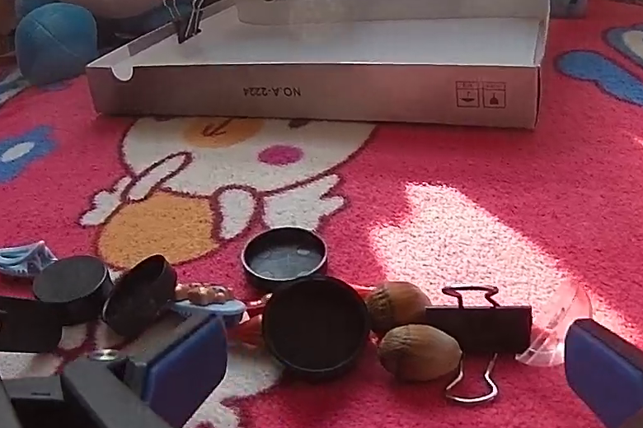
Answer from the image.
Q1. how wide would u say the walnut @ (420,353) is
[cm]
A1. approximately 1.8cm

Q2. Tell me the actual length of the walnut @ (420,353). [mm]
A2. approximately 25mm

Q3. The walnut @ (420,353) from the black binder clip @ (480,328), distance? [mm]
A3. approximately 21mm

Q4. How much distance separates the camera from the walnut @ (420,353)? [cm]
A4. approximately 17.4cm

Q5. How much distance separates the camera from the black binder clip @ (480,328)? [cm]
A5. approximately 18.3cm

